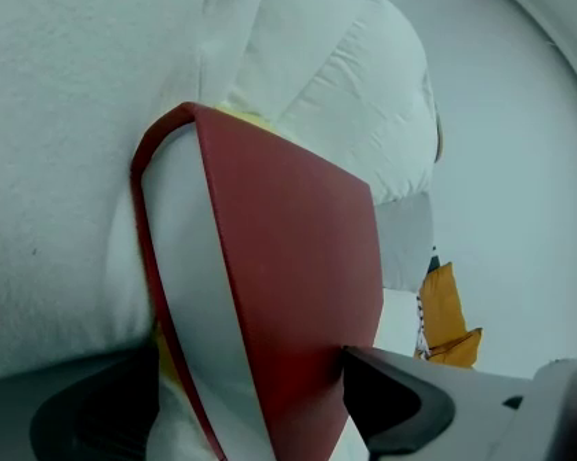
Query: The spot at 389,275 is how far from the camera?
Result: ~44.4 centimeters
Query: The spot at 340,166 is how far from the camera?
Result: ~38.3 centimeters
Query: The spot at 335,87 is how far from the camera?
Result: ~28.2 centimeters
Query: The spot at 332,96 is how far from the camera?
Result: ~29.0 centimeters
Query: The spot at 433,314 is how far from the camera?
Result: ~118.6 centimeters
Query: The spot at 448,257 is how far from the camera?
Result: ~136.4 centimeters
